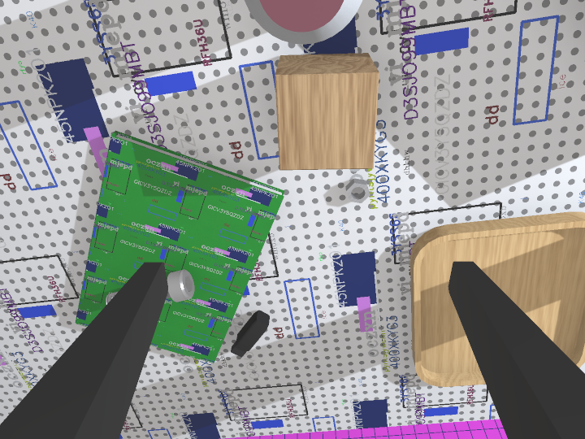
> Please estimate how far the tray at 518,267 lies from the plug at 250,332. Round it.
About 0.24 m.
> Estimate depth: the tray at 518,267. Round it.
About 0.39 m.
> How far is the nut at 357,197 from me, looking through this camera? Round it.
About 0.36 m.
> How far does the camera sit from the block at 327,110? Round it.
About 0.27 m.
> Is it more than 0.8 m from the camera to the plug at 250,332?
No.
